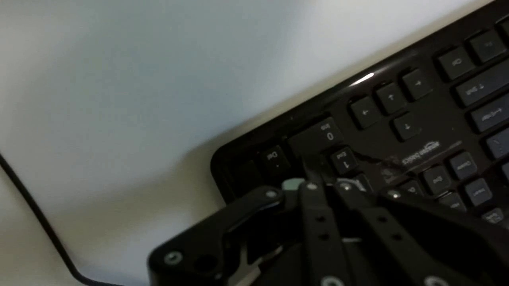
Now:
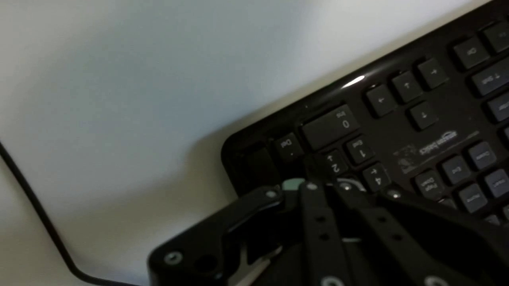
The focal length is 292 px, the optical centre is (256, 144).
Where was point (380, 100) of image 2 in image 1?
[364, 112]
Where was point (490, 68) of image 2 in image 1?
[474, 78]
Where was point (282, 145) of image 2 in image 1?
[268, 157]
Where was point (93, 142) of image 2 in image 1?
[88, 154]
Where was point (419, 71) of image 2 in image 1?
[403, 82]
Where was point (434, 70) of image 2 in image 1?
[418, 82]
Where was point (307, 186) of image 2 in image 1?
on the gripper
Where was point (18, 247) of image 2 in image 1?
[23, 253]
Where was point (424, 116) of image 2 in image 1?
[408, 127]
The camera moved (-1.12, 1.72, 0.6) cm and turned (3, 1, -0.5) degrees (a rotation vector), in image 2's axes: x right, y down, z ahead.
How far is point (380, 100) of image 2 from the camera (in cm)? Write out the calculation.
Same point in image 1: (364, 112)
Lens distortion: small
Corrected for the turn = (364, 112) rotated by (-3, -1, 0.5) degrees = (358, 128)
Shift in y = 128 - 100 = 28 px
Pixels from centre = 128 - 144 = -16 px
Depth = (focal length × move down - pixels from centre × move ahead) / shift = (292 × 1.72 - (-16) × 0.6) / 28 = (502.24 - (-9.6)) / 28 = 511.84 / 28 = 18.3 cm
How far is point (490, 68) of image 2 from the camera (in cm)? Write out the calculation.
Same point in image 1: (474, 78)
Lens distortion: small
Corrected for the turn = (474, 78) rotated by (-3, -1, 0.5) degrees = (465, 96)
Shift in y = 96 - 68 = 28 px
Pixels from centre = 96 - 144 = -48 px
Depth = (focal length × move down - pixels from centre × move ahead) / shift = (292 × 1.72 - (-48) × 0.6) / 28 = (502.24 - (-28.8)) / 28 = 531.04 / 28 = 19.0 cm
